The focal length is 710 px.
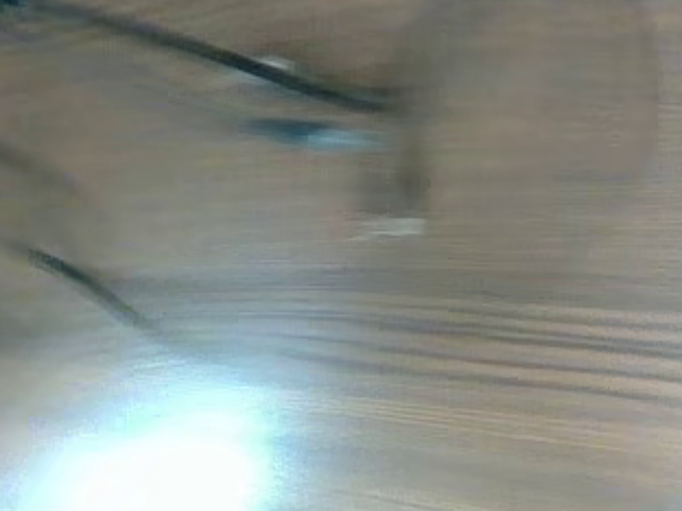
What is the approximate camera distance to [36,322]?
43.1 cm

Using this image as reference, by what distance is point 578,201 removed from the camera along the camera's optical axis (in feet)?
0.931

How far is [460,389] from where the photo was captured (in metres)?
0.320

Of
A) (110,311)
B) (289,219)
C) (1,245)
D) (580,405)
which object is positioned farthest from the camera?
(1,245)

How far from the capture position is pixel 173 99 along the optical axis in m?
0.356

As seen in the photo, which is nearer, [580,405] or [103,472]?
[580,405]

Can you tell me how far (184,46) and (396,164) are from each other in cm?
12.3

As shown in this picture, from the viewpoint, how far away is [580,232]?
0.937ft

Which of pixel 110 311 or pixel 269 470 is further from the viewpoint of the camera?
pixel 110 311

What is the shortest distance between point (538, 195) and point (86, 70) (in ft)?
0.800

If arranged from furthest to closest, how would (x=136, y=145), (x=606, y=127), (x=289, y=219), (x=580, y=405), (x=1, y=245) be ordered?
(x=1, y=245) > (x=136, y=145) > (x=289, y=219) > (x=580, y=405) > (x=606, y=127)

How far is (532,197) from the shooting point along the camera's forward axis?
291 mm

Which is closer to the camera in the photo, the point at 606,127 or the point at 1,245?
the point at 606,127

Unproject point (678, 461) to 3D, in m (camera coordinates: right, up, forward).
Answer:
(0.134, -0.083, 0.286)

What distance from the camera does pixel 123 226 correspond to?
15.19 inches

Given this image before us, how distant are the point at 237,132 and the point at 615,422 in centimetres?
21.3

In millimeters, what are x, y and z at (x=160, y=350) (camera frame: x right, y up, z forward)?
(-101, -53, 392)

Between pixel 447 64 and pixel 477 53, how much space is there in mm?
13

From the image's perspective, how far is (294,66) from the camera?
32.4 cm

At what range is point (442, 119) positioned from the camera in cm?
30.0

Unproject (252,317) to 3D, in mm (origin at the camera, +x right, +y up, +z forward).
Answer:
(-46, -32, 361)

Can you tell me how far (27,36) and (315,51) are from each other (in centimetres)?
18.0

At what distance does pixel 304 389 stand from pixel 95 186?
16.2 cm
